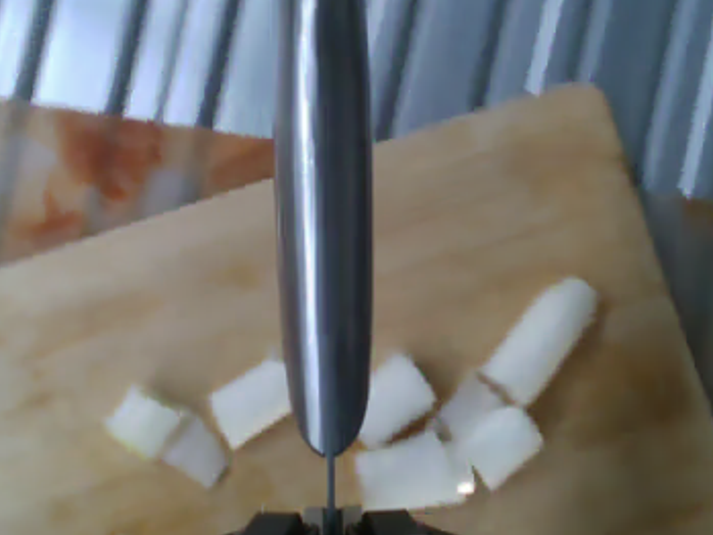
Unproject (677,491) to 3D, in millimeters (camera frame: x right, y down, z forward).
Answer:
(140, 98, 406)

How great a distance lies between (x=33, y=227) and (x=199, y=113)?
0.291 ft

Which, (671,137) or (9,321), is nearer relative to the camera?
(9,321)

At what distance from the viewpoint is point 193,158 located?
0.412m

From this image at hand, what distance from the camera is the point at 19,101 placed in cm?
40.9

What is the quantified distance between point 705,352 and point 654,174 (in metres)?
0.085

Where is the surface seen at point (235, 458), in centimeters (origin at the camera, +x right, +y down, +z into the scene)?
(-5.1, 8.1, 39.3)

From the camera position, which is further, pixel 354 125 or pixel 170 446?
pixel 170 446

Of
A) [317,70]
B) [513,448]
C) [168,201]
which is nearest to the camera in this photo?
[317,70]

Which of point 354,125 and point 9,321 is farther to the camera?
point 9,321

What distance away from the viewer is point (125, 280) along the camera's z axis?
1.281 feet

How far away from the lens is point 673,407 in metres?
0.406

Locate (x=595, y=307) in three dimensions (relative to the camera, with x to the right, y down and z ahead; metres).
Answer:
(0.102, 0.017, 0.395)

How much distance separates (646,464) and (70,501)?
0.248 meters

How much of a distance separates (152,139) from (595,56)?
0.206 metres

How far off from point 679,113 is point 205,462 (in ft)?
0.873

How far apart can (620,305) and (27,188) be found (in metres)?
0.266

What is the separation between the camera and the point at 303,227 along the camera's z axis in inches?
5.92

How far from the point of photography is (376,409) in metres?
0.383

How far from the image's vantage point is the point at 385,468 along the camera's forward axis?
38.1 centimetres

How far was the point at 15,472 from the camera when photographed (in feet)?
1.266

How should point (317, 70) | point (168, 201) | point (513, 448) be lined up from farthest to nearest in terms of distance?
1. point (168, 201)
2. point (513, 448)
3. point (317, 70)

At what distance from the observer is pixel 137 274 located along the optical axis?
0.391m
